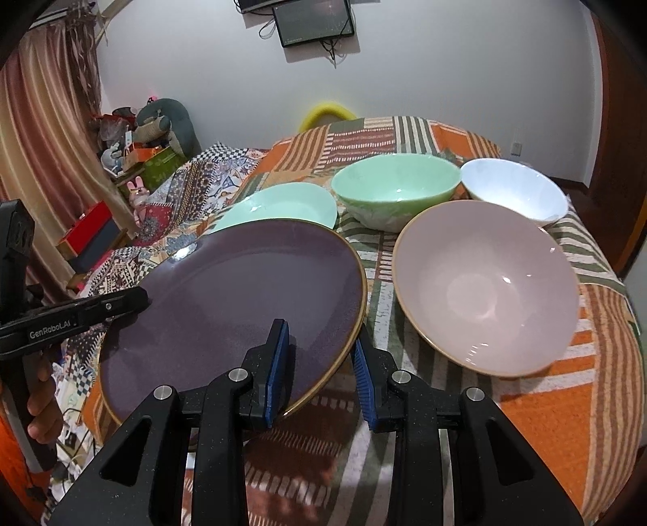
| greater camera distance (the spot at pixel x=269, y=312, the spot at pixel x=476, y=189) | the spot at pixel x=476, y=189 |
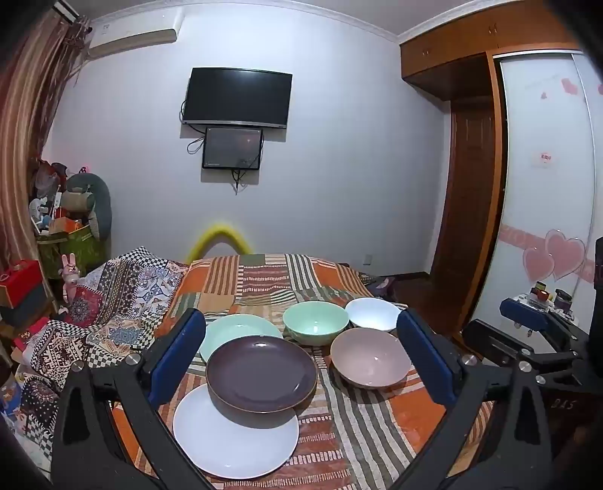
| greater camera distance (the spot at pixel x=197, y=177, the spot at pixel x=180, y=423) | the spot at pixel x=197, y=177 |
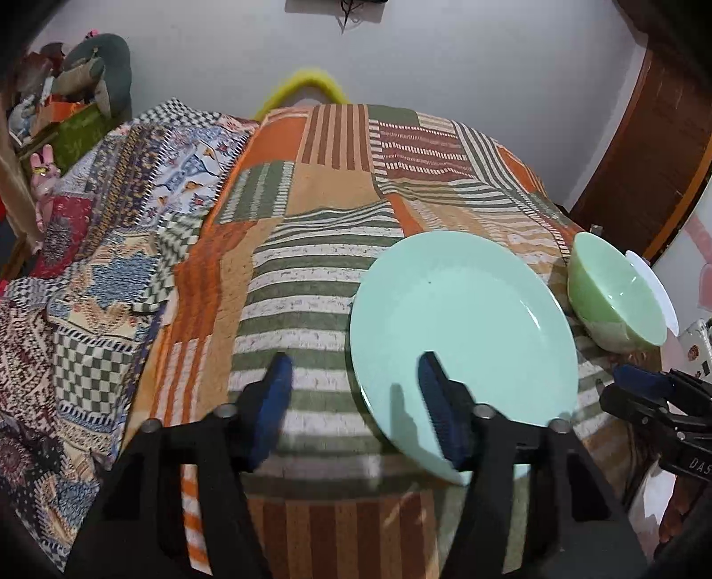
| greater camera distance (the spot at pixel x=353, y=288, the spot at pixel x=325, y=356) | the spot at pixel x=353, y=288 |
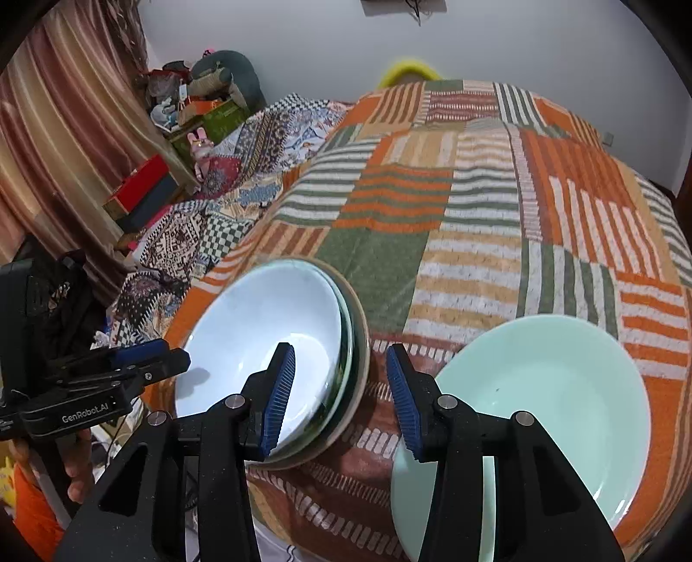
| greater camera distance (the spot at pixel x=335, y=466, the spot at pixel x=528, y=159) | the spot at pixel x=528, y=159 |
